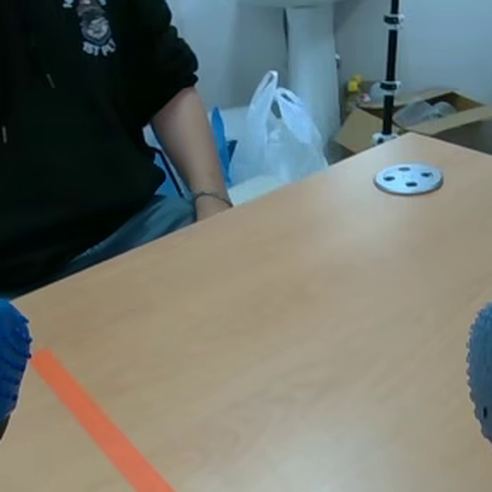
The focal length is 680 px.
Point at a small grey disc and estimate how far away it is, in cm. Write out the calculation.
Position in the image: (406, 178)
Edges: (375, 179), (442, 179)
Apparent size = 442 - 375 = 67 px
Physical size ~ 7.6 cm
Distance from the camera = focal length * physical size / apparent size = 680 * 7.6 / 67 = 77.1 cm
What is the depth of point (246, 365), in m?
0.548
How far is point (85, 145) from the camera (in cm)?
91.2
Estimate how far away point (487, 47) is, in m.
2.367
